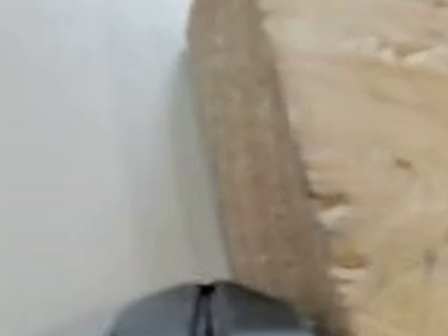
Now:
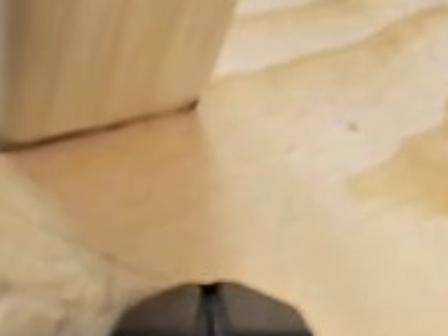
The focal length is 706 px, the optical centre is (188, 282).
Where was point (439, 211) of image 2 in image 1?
out of view
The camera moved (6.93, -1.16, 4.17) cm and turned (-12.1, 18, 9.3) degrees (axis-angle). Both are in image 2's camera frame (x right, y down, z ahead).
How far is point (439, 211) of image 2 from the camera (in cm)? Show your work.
Same point in image 1: out of view, so can't triangulate
Depth ≈ 14.5 cm
